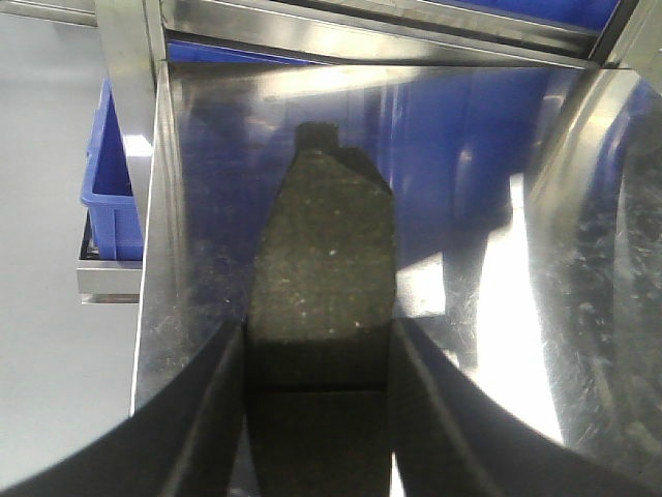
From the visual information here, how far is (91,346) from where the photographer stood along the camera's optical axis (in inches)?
47.04

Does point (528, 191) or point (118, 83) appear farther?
point (118, 83)

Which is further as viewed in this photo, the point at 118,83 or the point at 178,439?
the point at 118,83

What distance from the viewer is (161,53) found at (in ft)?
1.861

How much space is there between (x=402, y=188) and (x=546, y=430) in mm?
226

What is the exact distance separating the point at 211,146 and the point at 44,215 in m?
1.156

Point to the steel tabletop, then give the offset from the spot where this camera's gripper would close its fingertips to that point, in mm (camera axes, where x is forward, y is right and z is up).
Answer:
(464, 208), offset (334, 131, 47)

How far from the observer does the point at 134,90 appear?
58.6 cm

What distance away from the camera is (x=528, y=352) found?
0.355 metres

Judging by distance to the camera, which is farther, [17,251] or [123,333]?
[17,251]

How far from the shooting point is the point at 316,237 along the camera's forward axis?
0.396 feet

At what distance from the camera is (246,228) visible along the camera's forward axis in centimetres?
40.4

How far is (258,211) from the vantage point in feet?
1.370

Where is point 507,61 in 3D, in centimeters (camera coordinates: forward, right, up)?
(66.8, 24.8, 21.6)

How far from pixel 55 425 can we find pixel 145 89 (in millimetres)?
837

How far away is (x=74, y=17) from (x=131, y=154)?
0.163m

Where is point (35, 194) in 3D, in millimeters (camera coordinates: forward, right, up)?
(1453, -793, 94)

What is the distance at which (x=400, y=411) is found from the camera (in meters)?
0.104
